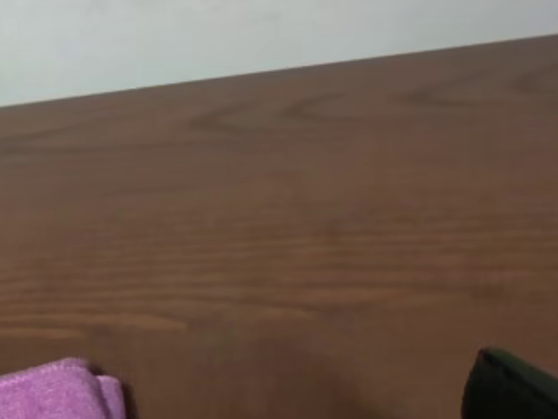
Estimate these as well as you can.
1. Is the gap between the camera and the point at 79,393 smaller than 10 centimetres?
No.
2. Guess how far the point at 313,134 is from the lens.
Roughly 49.4 centimetres from the viewpoint.
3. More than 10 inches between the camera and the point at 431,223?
Yes.
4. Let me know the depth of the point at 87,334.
I'd estimate 32.4 centimetres.
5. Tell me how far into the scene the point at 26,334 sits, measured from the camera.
Roughly 32.7 centimetres from the viewpoint.
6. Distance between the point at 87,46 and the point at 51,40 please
They're about 4.0 centimetres apart.
